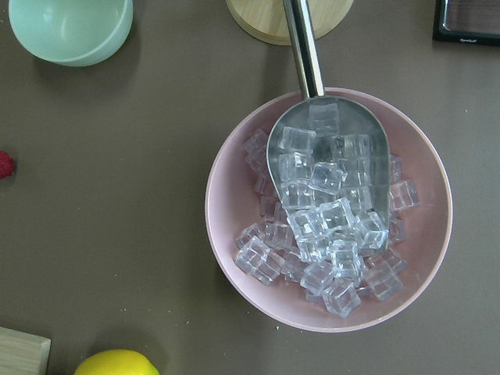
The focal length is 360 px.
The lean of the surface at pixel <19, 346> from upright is 86°.
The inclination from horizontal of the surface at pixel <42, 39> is 59°.
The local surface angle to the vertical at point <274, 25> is 88°.
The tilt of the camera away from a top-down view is 8°.
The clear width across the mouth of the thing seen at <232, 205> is 19 centimetres.
